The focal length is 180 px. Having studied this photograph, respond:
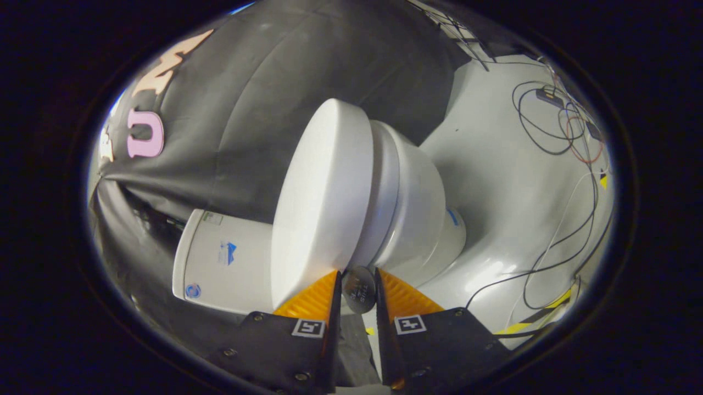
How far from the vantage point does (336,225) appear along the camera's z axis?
4.74 inches

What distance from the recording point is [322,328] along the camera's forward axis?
0.058 metres

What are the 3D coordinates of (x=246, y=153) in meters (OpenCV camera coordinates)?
(-0.327, -0.178, 0.450)

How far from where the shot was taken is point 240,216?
635mm

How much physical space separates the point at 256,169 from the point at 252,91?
0.281m

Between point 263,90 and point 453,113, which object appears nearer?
point 263,90

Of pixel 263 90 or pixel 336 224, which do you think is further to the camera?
pixel 263 90

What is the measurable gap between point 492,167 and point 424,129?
29.2cm

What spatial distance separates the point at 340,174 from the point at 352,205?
2.5cm

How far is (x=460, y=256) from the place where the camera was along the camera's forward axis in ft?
1.057

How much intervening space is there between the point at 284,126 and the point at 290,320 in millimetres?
498

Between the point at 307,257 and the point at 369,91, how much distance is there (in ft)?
1.576

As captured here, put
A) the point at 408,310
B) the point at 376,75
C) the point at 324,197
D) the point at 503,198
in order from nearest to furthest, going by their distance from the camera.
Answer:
the point at 408,310, the point at 324,197, the point at 503,198, the point at 376,75

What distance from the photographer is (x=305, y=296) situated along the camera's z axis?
94 mm

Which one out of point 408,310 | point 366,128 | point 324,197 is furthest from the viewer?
point 366,128

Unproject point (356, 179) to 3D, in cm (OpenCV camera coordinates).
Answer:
(0.1, -2.0, 12.1)

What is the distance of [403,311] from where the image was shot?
7.5cm

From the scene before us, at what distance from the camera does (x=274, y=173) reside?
0.532m

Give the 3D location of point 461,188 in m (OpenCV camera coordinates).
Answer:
(0.260, -0.046, 0.386)

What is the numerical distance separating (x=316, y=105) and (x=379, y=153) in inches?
14.93

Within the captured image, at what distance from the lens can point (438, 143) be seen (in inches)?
19.67

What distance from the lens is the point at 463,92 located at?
1.423 feet

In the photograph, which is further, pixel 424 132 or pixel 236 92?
pixel 424 132
